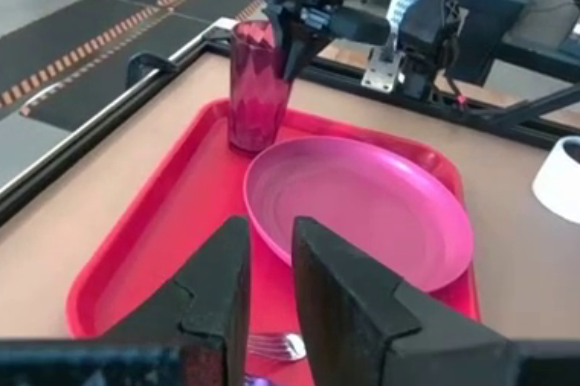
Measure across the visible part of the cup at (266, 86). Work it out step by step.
Real span ≈ 7.2 cm
Edge pixels: (231, 86), (291, 87)
Apparent span = √((291 - 231)² + (87 - 86)²) = 60 px
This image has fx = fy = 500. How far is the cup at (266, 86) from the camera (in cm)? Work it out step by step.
Depth = focal length · real span / apparent span = 500 · 7.2 / 60 = 60.0 cm
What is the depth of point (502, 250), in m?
0.571
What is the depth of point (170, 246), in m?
0.519
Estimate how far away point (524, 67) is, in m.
0.990
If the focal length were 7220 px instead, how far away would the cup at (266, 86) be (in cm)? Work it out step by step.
Depth = focal length · real span / apparent span = 7220 · 7.2 / 60 = 866.4 cm
